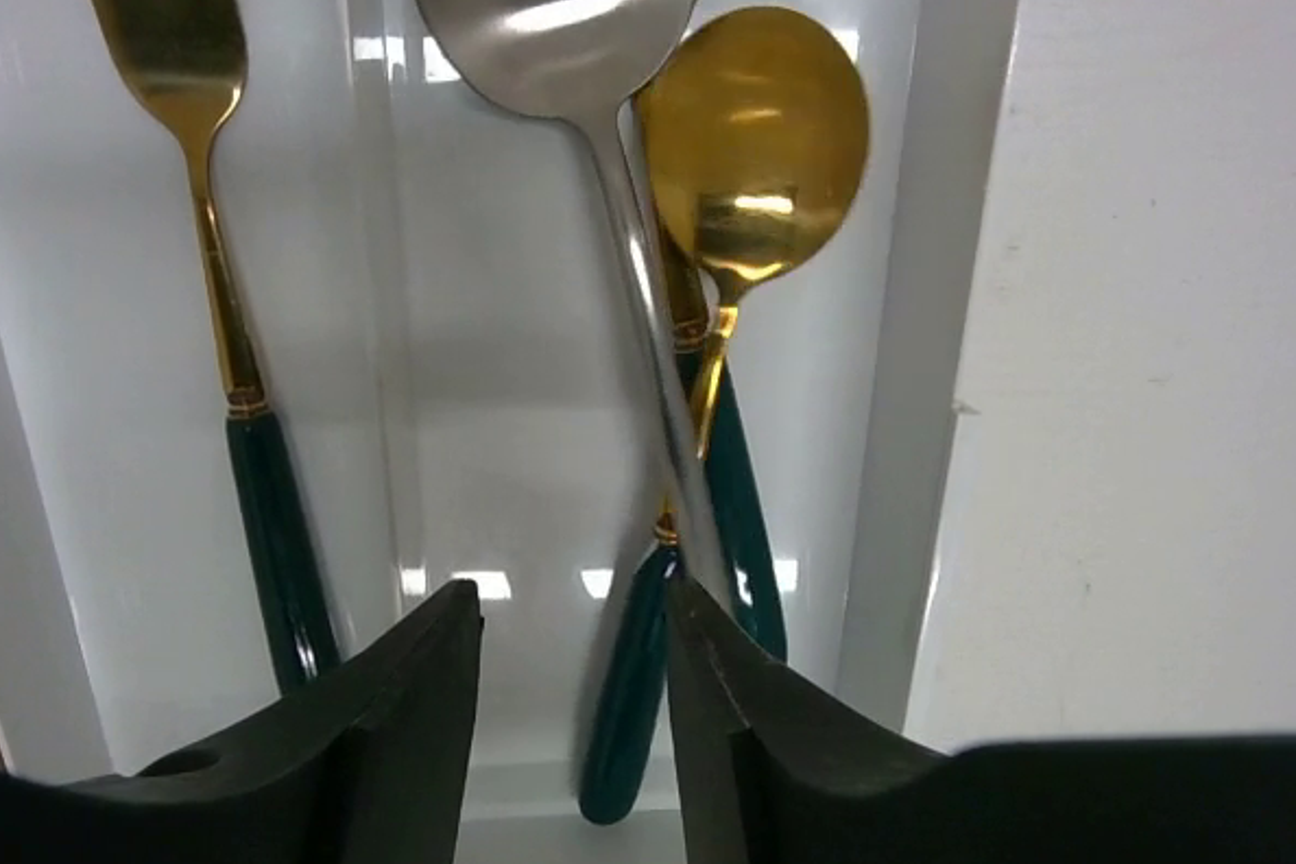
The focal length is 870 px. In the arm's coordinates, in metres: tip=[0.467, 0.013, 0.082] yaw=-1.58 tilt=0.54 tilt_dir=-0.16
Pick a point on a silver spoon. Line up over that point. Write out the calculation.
Silver spoon: at (557, 36)
Spot straight below the gripper: (560, 503)
Error right in the picture ~ 0.002 m
Error up in the picture ~ 0.091 m
Picture right, in the arm's axes = (cos(yaw), sin(yaw)) = (cos(-1.58), sin(-1.58)) = (-0.009, -1.000)
Picture up, in the arm's axes = (-sin(yaw), cos(yaw)) = (1.000, -0.009)
Move = error right * picture right + error up * picture up = 0.002 * (-0.009, -1.000) + 0.091 * (1.000, -0.009) = (0.091, -0.003) m
Target = tip + move = (0.467, 0.013) + (0.091, -0.003) = (0.558, 0.010) m
Distance to move = sqrt(0.091**2 + (-0.003)**2) = 0.091 m
Lined up already (within 0.02 m)? 0.091 >= 0.02, so no
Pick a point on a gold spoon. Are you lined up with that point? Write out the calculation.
Gold spoon: at (756, 116)
Spot straight below the gripper: (560, 503)
Error right in the picture ~ 0.037 m
Error up in the picture ~ 0.078 m
Picture right, in the arm's axes = (cos(yaw), sin(yaw)) = (cos(-1.58), sin(-1.58)) = (-0.009, -1.000)
Picture up, in the arm's axes = (-sin(yaw), cos(yaw)) = (1.000, -0.009)
Move = error right * picture right + error up * picture up = 0.037 * (-0.009, -1.000) + 0.078 * (1.000, -0.009) = (0.078, -0.038) m
Target = tip + move = (0.467, 0.013) + (0.078, -0.038) = (0.545, -0.025) m
Distance to move = sqrt(0.078**2 + (-0.038)**2) = 0.087 m
Lined up (within 0.02 m)? 0.087 >= 0.02, so no
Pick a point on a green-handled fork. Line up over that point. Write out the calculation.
Green-handled fork: at (169, 14)
Spot straight below the gripper: (560, 503)
Error right in the picture ~ -0.064 m
Error up in the picture ~ 0.095 m
Picture right, in the arm's axes = (cos(yaw), sin(yaw)) = (cos(-1.58), sin(-1.58)) = (-0.009, -1.000)
Picture up, in the arm's axes = (-sin(yaw), cos(yaw)) = (1.000, -0.009)
Move = error right * picture right + error up * picture up = -0.064 * (-0.009, -1.000) + 0.095 * (1.000, -0.009) = (0.096, 0.063) m
Target = tip + move = (0.467, 0.013) + (0.096, 0.063) = (0.563, 0.076) m
Distance to move = sqrt(0.096**2 + 0.063**2) = 0.115 m
Lined up already (within 0.02 m)? 0.115 >= 0.02, so no
